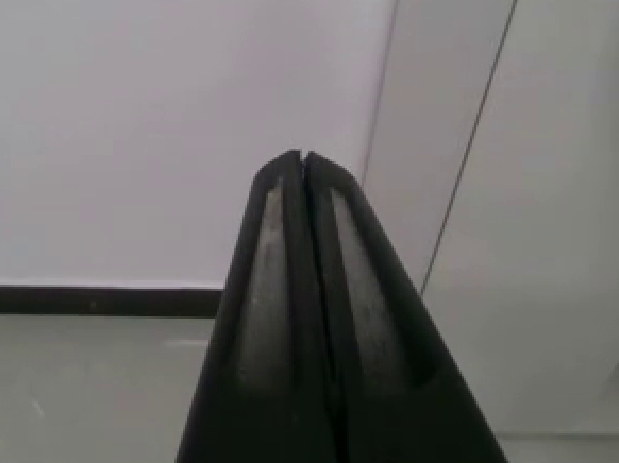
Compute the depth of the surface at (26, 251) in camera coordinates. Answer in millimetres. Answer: 1013 mm
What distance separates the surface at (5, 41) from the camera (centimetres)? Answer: 75.0 cm
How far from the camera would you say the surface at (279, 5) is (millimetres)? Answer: 747 mm
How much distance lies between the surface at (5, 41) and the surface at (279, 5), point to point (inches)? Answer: 12.2 in
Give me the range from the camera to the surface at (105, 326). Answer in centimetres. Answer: 111.8 cm
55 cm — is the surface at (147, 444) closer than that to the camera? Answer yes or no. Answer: no
